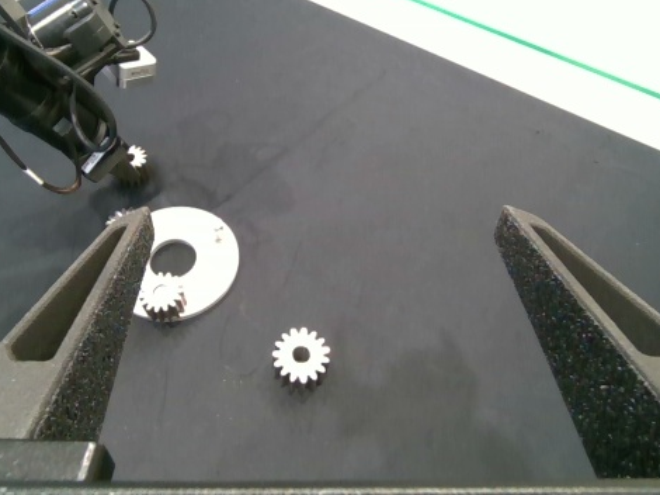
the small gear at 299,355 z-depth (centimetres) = 41.9
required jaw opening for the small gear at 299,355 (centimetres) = 4.8
